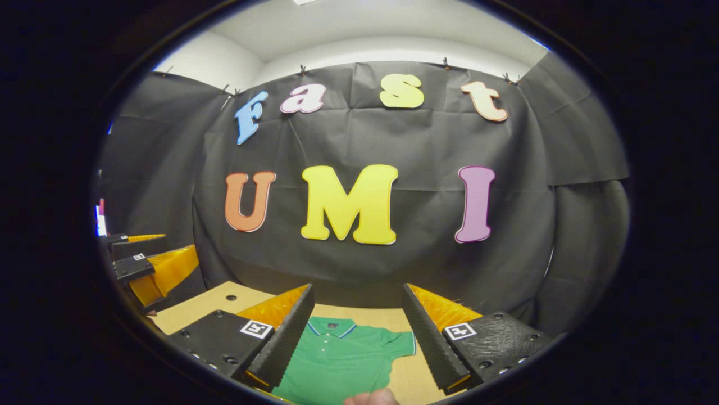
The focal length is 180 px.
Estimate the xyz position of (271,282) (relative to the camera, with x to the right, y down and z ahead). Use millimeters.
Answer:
(-391, 374, 659)

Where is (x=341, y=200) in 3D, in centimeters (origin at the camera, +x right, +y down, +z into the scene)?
(-6.9, -2.6, 63.9)

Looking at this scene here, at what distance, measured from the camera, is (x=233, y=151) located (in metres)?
0.71

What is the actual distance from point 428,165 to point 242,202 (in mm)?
797

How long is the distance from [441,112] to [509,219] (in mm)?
589

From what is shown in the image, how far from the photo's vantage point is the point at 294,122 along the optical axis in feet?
2.28

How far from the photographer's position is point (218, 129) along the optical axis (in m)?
0.73

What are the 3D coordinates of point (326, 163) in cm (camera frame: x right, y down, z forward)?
(-13.0, -18.9, 66.3)

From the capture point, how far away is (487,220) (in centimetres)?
54.3

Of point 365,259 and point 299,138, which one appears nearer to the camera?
point 365,259

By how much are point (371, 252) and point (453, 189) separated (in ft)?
1.28

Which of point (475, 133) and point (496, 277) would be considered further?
point (475, 133)

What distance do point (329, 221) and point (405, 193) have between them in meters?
0.29

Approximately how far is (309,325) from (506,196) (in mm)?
923

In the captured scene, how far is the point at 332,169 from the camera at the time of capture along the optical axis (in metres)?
0.66

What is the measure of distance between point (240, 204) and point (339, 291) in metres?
0.60

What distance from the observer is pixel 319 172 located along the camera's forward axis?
2.162 ft

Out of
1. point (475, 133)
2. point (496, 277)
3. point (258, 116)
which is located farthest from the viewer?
point (258, 116)

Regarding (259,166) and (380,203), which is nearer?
(380,203)

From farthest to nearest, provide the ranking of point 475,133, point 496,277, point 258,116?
point 258,116
point 475,133
point 496,277

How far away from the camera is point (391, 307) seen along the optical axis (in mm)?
652

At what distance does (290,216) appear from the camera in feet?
2.15

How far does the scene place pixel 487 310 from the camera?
496 millimetres
